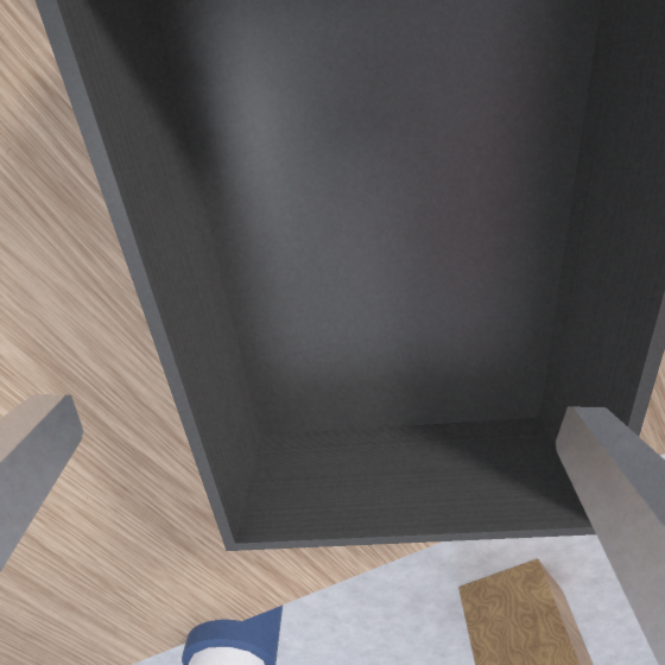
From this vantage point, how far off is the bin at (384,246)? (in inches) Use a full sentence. The bin at (384,246) lies at roughly 9.7 in from the camera.
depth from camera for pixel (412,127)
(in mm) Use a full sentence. Pixel (412,127) has a depth from the camera of 217 mm.
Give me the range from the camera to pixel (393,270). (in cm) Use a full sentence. In camera coordinates, pixel (393,270) has a depth of 25.3 cm.
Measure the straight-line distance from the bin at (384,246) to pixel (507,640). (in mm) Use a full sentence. Pixel (507,640) lies at a distance from the bin at (384,246) of about 1413 mm.
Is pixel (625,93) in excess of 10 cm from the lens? yes
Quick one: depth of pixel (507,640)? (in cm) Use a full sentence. Pixel (507,640) sits 125.4 cm from the camera.
